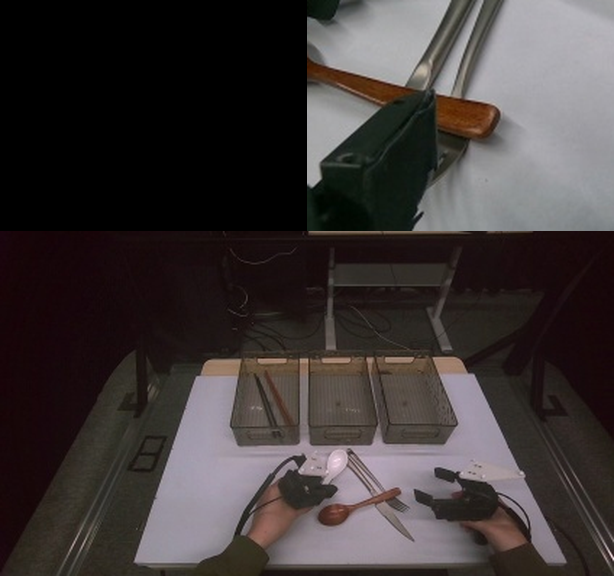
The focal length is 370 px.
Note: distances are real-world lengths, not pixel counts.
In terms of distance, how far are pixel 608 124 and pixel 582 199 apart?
3.4cm

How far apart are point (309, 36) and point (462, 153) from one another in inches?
5.49

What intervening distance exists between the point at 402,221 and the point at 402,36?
0.506ft

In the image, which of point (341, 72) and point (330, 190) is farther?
point (341, 72)

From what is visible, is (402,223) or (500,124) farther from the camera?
(500,124)

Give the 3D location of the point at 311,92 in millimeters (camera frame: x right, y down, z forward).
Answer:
(-74, -12, 207)

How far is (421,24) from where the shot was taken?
0.721 feet

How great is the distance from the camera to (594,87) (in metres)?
0.157

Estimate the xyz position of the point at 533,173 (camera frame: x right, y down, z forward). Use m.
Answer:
(0.028, 0.023, 0.142)

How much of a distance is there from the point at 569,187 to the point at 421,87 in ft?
0.283

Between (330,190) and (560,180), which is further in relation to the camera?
(560,180)

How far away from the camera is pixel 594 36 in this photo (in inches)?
6.98

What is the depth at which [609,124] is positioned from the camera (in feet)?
0.471

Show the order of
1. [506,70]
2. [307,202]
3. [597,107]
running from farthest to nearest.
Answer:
[506,70] → [597,107] → [307,202]

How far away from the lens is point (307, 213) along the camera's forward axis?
6.4cm

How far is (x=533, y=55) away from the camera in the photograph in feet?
0.591

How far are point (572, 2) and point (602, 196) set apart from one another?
11.7 centimetres

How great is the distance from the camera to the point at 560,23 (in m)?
0.190

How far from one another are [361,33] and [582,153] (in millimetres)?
152

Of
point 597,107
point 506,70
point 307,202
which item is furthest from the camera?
point 506,70

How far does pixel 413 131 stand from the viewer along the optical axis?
8.2 cm

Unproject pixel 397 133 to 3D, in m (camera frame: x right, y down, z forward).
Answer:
(-0.012, 0.003, 0.077)

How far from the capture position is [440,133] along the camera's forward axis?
0.165 meters
